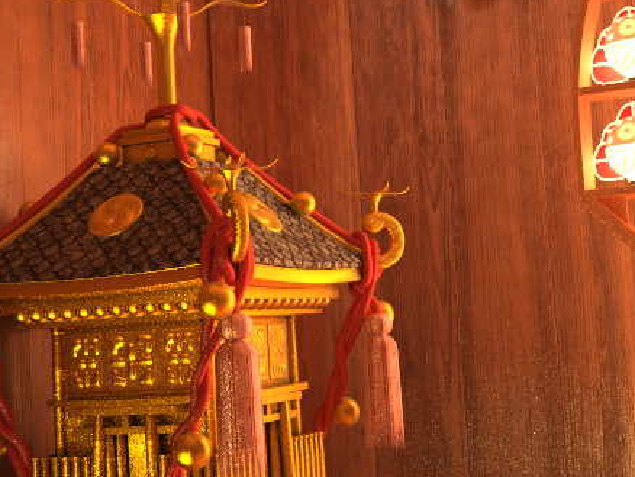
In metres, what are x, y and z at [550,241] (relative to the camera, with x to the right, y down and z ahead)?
(0.62, 0.01, 3.37)

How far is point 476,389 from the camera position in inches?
136

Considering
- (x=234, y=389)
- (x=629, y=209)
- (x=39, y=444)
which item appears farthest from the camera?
(x=629, y=209)

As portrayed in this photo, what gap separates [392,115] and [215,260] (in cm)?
189

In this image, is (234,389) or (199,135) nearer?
(234,389)

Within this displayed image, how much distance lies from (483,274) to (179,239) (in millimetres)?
1721

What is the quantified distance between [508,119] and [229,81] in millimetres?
863

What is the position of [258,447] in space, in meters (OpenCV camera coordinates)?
(-0.08, 0.28, 1.73)

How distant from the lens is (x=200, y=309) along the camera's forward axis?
68.2 inches

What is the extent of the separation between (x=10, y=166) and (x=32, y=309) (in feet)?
1.15

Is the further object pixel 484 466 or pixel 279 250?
pixel 484 466

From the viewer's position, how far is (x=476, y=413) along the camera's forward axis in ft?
11.3

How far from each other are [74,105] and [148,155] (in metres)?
0.42

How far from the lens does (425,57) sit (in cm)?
354

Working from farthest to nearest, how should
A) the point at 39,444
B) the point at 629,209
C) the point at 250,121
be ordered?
the point at 629,209 → the point at 250,121 → the point at 39,444

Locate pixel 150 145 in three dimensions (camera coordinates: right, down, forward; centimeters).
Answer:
(-27, -15, 207)

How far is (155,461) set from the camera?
6.26 ft

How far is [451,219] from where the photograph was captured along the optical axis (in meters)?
3.49

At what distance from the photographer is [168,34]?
2.12 metres

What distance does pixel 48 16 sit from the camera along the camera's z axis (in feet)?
7.77

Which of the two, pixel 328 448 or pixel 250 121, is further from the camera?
pixel 328 448

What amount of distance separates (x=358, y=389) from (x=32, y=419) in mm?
1393

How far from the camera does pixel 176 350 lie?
1.94 m
